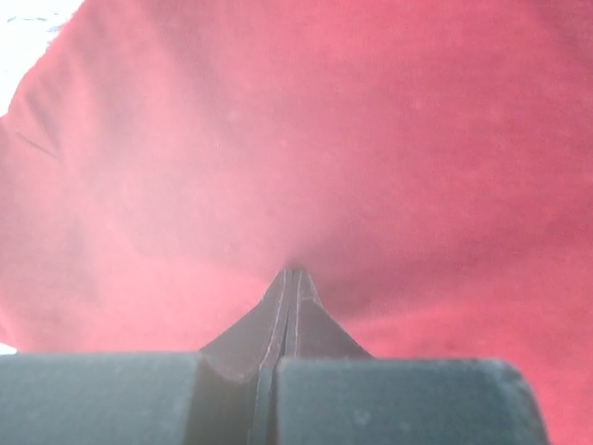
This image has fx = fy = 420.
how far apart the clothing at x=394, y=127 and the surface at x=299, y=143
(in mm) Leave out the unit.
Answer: 26
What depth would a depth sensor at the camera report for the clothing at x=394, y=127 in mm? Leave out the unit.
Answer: 108
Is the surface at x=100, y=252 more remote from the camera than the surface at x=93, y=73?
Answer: yep
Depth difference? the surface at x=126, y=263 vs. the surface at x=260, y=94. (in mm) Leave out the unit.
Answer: 41
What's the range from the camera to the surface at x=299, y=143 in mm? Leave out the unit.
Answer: 115
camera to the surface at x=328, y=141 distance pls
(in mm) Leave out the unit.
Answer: 113
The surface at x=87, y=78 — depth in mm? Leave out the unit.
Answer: 116
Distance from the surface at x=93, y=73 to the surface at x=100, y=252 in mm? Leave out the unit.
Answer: 65
